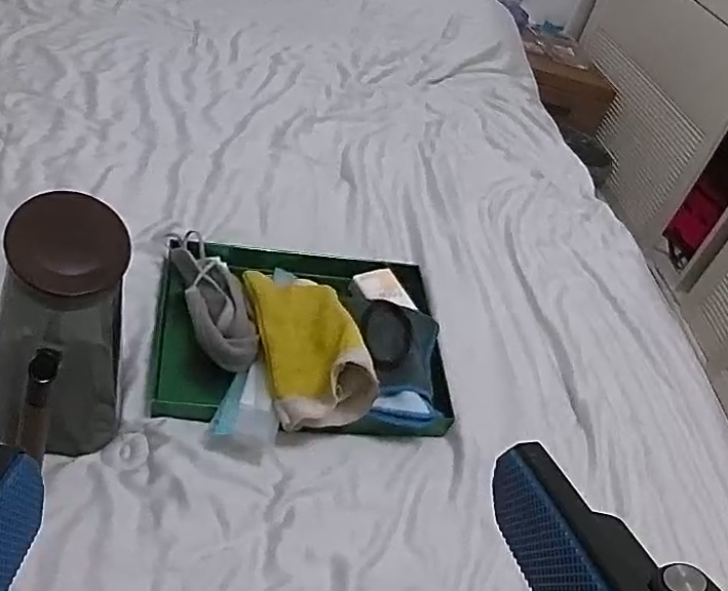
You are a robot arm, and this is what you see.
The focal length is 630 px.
The z-distance from the camera to the white bed at (x=156, y=90) is 90.7 cm.
The real-world distance between the green tray at (x=171, y=357) and the grey rolled cloth at (x=220, y=318) is approximately 6.0 cm.
Of point (x=520, y=80) and the grey rolled cloth at (x=220, y=318), the lower depth value goes to the grey rolled cloth at (x=220, y=318).
From where the picture was taken, the yellow cloth at (x=305, y=331) is about 61.9 cm away.
Looking at the lidded dark canister at (x=59, y=326) and the green tray at (x=171, y=357), the one further back is the green tray.
The z-distance from the camera to point (x=48, y=482) is 46.2 cm.
The distance between the camera and point (x=619, y=490) comes out to 62.9 cm.
